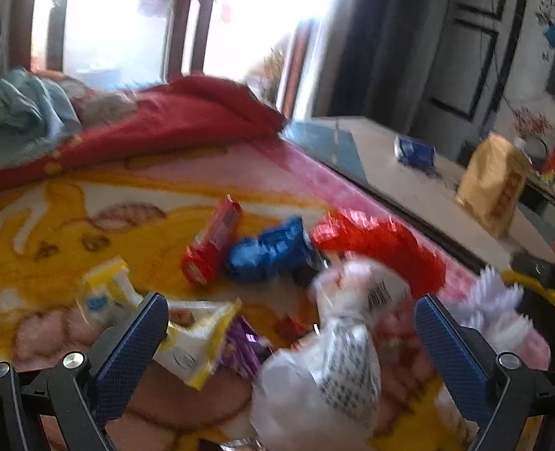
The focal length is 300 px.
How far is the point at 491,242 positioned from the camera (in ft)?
2.192

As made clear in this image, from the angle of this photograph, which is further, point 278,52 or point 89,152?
point 278,52

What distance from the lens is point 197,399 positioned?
16.5cm

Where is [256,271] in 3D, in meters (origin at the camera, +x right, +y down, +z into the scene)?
(-0.017, 0.037, 0.242)

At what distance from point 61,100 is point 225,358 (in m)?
0.473

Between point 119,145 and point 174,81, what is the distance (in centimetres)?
25.7

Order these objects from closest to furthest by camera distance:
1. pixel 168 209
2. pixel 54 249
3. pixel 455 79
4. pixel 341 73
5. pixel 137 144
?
pixel 54 249 → pixel 168 209 → pixel 137 144 → pixel 341 73 → pixel 455 79

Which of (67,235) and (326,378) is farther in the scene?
(67,235)

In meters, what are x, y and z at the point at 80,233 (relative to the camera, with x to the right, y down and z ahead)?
(-0.199, 0.010, 0.259)

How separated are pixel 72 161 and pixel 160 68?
52.08 inches

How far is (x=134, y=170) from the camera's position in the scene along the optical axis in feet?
1.227

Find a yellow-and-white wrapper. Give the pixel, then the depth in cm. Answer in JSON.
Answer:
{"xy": [192, 347], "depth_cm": 16.8}

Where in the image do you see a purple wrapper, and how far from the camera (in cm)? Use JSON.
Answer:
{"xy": [240, 347], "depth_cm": 18.8}

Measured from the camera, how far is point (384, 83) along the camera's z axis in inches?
79.92

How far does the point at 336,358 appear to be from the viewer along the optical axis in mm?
136

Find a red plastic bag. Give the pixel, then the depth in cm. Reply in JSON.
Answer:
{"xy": [379, 244], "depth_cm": 23.3}

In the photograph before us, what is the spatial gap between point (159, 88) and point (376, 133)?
3.273 feet

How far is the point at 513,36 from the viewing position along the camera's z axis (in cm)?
139.2

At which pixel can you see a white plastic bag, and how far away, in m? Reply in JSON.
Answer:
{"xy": [325, 387], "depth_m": 0.120}

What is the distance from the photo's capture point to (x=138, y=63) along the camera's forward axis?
1288mm

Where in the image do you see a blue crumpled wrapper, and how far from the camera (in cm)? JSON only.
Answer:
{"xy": [270, 250], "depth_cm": 25.0}

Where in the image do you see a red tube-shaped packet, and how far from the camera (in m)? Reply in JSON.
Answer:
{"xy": [211, 246], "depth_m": 0.245}

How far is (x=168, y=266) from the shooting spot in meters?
0.254
